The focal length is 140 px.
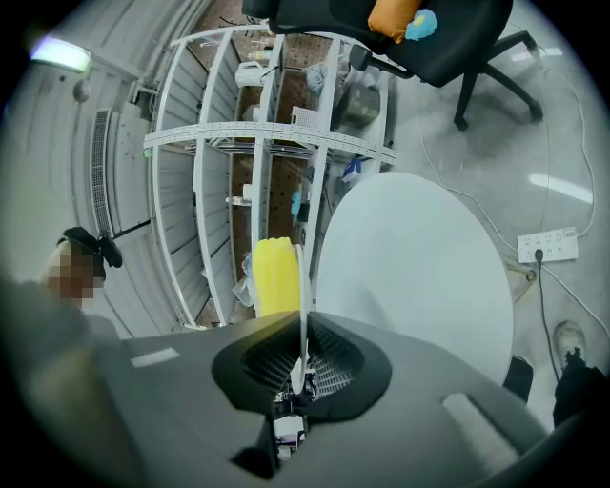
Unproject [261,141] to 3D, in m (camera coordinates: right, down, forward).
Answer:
(-0.312, -0.715, 0.866)

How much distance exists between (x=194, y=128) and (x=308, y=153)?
1.124 m

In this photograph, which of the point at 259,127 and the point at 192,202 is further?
the point at 192,202

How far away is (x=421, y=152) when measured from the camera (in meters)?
0.743

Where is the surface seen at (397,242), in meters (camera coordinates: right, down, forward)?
(0.114, -0.001, 0.163)

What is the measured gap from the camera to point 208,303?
225.9 centimetres

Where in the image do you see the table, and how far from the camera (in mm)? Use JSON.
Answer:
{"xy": [419, 256], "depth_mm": 129}

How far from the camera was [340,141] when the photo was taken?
922mm

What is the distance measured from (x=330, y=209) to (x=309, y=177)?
0.581 m

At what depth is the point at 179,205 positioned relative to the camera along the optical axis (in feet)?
4.085

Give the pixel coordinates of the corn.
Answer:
[274,276]

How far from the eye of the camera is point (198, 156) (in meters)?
0.835

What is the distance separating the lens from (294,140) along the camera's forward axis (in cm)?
89.3

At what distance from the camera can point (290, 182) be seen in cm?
165.8

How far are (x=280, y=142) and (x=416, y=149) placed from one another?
1.337 metres

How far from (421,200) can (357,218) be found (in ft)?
0.477

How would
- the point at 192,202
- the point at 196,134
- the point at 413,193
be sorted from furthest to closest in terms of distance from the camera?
the point at 192,202 → the point at 196,134 → the point at 413,193

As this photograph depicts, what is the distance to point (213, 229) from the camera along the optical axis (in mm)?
1302

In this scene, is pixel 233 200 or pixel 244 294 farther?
pixel 244 294
